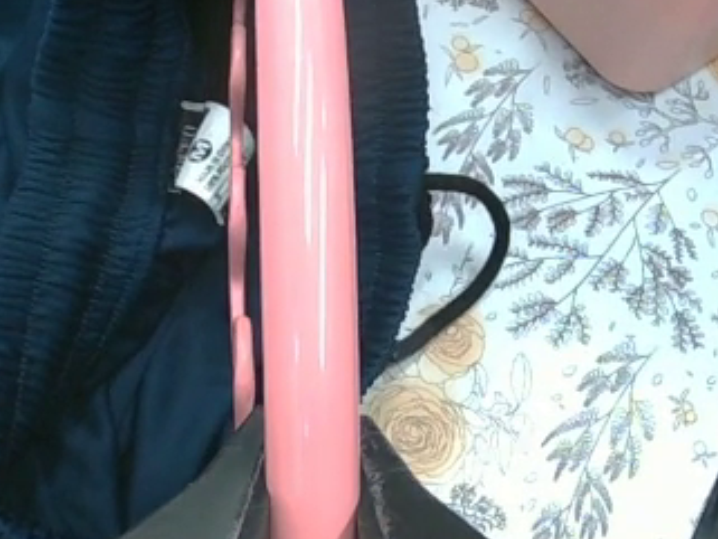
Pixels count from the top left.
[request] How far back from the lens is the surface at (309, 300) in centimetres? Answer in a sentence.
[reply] The depth of the surface at (309, 300) is 10.6cm.
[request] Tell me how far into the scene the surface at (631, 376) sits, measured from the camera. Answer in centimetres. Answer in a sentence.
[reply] The surface at (631, 376) lies at roughly 35.0cm from the camera.
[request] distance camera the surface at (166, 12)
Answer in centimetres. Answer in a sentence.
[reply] The estimated depth of the surface at (166, 12) from the camera is 22.4cm.
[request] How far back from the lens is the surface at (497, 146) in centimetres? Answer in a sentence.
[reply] The camera is separated from the surface at (497, 146) by 39.1cm.
